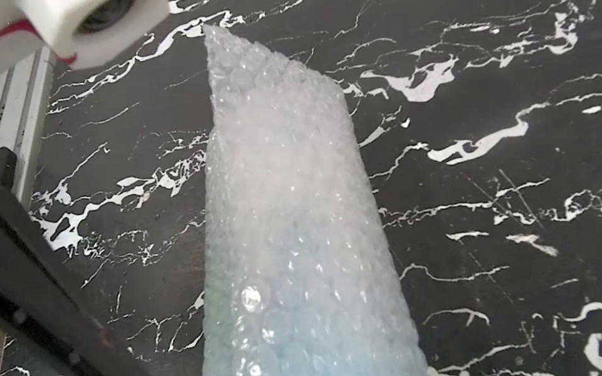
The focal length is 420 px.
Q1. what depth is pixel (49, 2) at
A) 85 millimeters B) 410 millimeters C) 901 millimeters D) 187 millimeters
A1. A

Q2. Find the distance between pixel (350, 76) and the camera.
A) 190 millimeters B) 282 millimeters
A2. B

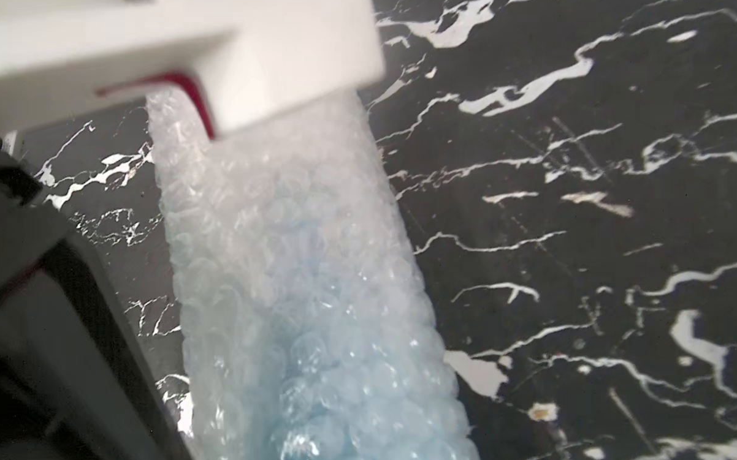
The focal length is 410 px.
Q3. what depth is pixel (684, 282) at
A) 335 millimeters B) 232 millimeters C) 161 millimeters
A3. C

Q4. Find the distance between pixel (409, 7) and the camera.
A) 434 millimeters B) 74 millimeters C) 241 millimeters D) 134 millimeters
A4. C

